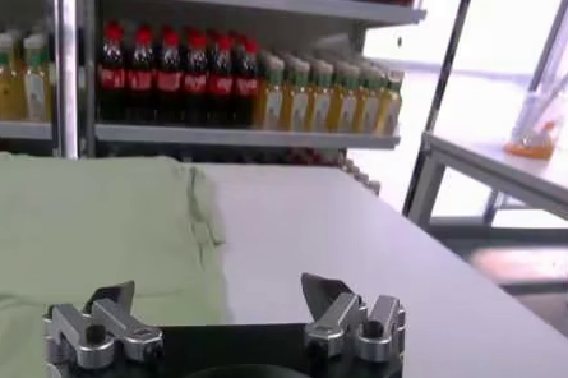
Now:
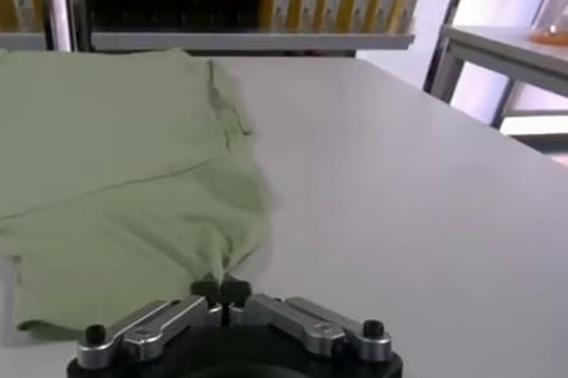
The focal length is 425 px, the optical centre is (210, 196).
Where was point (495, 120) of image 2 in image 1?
[488, 212]
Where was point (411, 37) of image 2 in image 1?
[397, 139]
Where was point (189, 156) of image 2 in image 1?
[160, 277]
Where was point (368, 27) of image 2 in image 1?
[356, 128]
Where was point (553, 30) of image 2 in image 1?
[525, 143]
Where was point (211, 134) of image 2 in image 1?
[184, 253]
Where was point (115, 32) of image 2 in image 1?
[117, 125]
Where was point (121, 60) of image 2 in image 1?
[114, 166]
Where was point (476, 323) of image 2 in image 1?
out of view
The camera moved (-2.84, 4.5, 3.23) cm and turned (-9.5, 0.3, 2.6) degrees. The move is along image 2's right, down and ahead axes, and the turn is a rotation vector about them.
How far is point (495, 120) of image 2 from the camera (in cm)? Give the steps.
Match in image 1: (488, 212)
Lens distortion: small
Corrected for the turn = (488, 212) rotated by (9.5, -0.3, -2.6) degrees = (486, 129)
Parallax in x = 486 - 495 = -9 px, too small to triangulate
Depth ≈ 228.3 cm
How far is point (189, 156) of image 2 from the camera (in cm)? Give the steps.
Match in image 1: (160, 277)
Lens distortion: small
Corrected for the turn = (160, 277) rotated by (9.5, -0.3, -2.6) degrees = (161, 208)
Parallax in y = 208 - 156 = 52 px
Pixels from centre = 208 - 196 = 12 px
Depth = (focal length × move down - pixels from centre × move ahead) / parallax = (425 × 4.5 - 12 × 3.23) / 52 = (1912.5 - 38.76) / 52 = 1873.74 / 52 = 36.0 cm
